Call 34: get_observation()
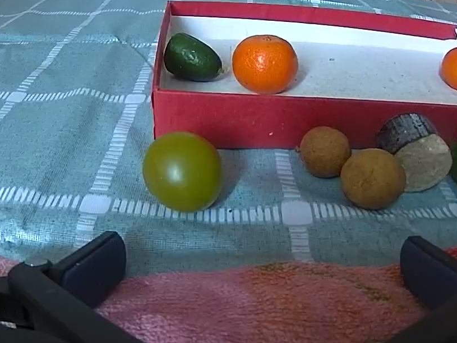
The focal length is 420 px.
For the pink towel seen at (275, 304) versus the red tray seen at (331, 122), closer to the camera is the pink towel.
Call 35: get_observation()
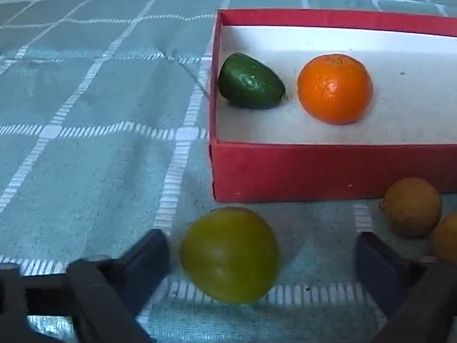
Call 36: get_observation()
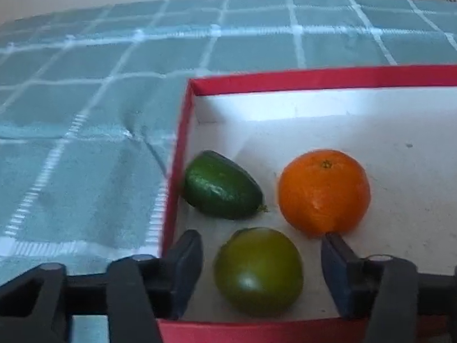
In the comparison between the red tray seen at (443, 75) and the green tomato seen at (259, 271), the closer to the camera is the green tomato.
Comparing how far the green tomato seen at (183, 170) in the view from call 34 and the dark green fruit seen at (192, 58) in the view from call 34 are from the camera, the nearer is the green tomato.
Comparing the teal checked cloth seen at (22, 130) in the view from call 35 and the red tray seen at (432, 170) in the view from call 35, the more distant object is the teal checked cloth.
